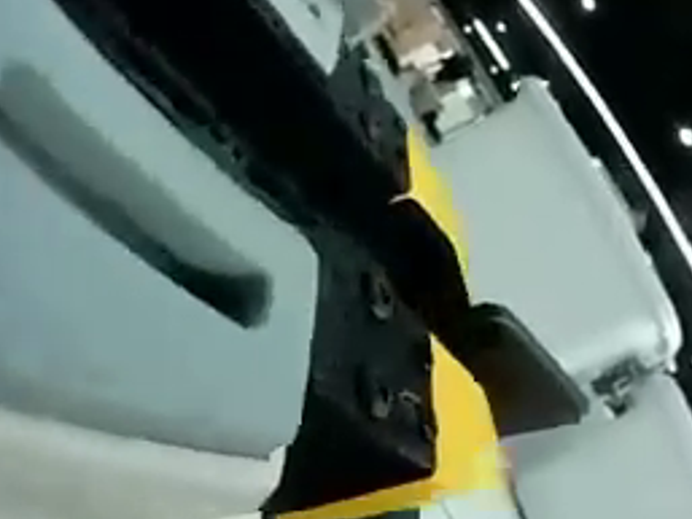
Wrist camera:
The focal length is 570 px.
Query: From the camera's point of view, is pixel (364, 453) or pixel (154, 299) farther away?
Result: pixel (364, 453)
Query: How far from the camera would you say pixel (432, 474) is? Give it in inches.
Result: 2.6
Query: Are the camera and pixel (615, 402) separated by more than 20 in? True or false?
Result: True
